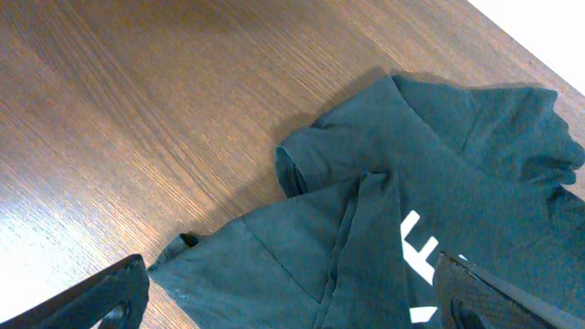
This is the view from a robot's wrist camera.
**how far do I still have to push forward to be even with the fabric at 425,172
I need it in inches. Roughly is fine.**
9

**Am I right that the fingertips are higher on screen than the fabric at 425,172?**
no

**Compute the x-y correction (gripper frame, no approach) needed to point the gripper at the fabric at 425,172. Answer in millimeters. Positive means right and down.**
(147, 79)

